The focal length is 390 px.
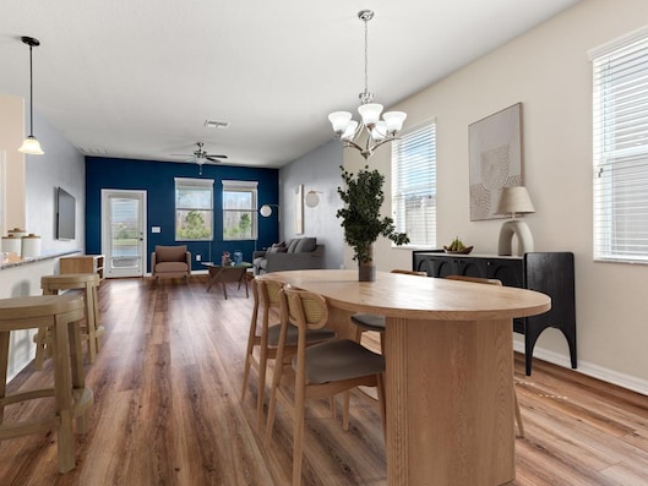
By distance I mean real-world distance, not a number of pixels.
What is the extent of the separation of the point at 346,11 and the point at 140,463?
10.6ft

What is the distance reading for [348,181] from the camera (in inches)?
80.2

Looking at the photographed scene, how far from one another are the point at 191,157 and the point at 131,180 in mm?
1868

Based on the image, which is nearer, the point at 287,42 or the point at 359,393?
the point at 359,393

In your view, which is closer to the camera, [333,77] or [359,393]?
[359,393]

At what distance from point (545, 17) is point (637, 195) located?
161 cm

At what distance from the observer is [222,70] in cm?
422

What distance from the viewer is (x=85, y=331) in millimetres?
4003

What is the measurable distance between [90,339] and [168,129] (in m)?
4.45

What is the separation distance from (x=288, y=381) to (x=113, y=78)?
4.21 meters

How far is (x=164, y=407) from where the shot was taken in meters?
2.32

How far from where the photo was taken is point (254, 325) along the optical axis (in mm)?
2382

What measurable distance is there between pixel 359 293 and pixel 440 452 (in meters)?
0.68

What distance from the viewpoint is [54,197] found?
256 inches

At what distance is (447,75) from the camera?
4.26 meters

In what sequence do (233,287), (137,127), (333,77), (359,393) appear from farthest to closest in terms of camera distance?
(233,287), (137,127), (333,77), (359,393)

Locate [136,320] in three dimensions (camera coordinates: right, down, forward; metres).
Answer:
(-2.23, 0.92, 4.72)

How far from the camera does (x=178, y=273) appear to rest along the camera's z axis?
783cm

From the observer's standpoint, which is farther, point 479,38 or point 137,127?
point 137,127

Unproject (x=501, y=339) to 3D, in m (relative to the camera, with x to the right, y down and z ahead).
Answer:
(0.71, 0.39, 1.57)

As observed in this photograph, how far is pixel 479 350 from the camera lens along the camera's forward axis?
1.52 metres

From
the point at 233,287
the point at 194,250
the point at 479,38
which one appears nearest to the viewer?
the point at 479,38

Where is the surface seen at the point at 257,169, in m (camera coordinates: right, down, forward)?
(-1.76, -1.96, 10.58)
